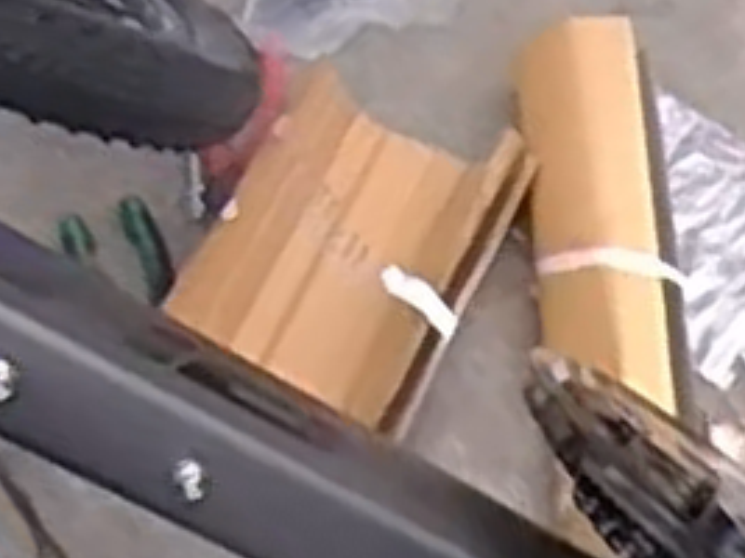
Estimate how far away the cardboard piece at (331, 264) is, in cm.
107.9
